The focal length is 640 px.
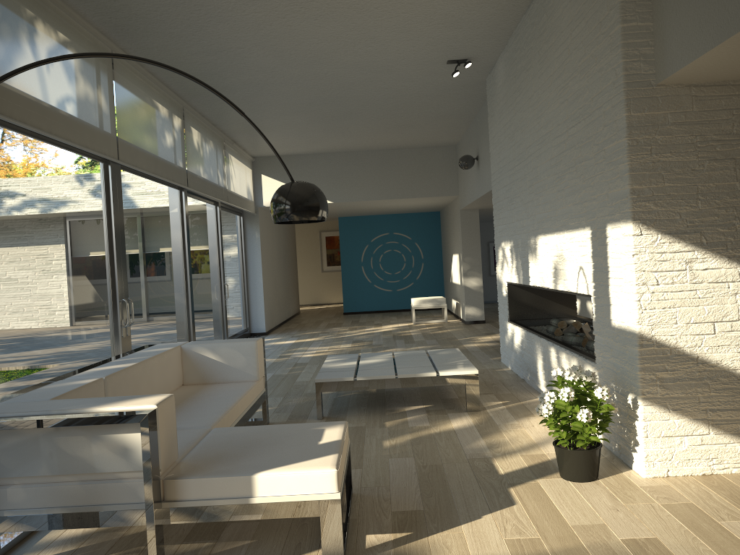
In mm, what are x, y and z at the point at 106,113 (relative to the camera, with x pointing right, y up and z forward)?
(-2062, 1217, 5017)

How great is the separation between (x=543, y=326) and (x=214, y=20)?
4051 millimetres

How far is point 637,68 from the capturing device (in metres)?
3.18

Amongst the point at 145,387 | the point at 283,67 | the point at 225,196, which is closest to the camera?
the point at 145,387

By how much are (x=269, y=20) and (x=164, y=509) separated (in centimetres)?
375

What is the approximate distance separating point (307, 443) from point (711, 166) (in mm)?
2376

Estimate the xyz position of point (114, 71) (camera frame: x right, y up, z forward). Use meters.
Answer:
(-2.08, 1.61, 5.22)

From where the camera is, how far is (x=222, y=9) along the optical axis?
4.65 m

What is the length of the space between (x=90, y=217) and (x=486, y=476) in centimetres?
339

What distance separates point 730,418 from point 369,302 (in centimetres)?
1133

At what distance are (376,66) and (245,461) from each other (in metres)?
4.59

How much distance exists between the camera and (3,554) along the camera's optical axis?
273 cm

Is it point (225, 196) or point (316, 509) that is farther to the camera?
point (225, 196)

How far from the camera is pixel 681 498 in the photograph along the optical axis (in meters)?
2.91

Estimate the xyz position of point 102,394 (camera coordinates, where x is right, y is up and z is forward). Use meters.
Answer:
(-1.34, -0.63, 3.20)

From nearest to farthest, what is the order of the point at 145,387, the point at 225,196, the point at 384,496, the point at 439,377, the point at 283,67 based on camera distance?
the point at 384,496 → the point at 145,387 → the point at 439,377 → the point at 283,67 → the point at 225,196

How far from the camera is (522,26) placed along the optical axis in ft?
16.8

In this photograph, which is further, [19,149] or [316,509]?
[19,149]

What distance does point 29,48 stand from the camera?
392 cm

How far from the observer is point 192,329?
277 inches

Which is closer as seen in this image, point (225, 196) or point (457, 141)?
point (225, 196)

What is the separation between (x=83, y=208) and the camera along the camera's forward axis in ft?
15.4

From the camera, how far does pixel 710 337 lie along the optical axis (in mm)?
3188
